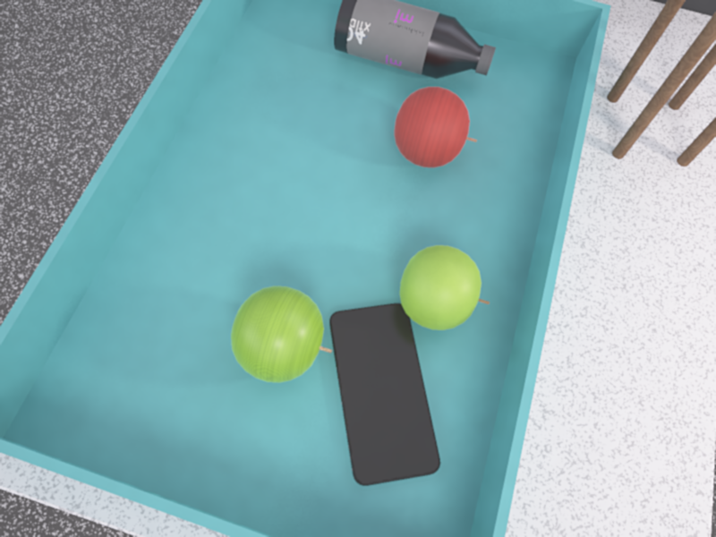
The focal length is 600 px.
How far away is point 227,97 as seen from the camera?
0.645 metres

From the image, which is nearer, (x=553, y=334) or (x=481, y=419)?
(x=481, y=419)

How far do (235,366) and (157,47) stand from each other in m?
1.424

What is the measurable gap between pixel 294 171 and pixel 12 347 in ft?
0.980

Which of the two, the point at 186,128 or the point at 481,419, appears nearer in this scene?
the point at 481,419

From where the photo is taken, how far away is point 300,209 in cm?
59.1

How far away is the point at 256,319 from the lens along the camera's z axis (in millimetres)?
461

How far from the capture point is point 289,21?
2.284 ft

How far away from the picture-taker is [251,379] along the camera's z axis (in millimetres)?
518

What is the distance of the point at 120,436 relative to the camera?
493mm

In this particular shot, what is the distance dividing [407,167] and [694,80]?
1.055ft

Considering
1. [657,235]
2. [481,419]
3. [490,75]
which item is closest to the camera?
[481,419]

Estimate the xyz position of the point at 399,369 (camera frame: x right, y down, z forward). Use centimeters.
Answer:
(3.6, 8.8, 52.1)

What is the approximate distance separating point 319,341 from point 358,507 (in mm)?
137

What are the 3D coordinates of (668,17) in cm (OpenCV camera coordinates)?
(29.4, -23.8, 56.5)

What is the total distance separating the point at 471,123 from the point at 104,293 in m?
0.412

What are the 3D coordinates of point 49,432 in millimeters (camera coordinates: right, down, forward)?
(-254, 135, 491)

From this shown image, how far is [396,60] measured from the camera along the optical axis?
2.100 feet

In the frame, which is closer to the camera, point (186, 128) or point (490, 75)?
point (186, 128)

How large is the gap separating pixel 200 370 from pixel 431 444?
208 millimetres

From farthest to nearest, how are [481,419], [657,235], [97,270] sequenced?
[657,235] → [97,270] → [481,419]

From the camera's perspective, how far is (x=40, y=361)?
0.506m

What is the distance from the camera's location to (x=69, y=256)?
49.9 cm
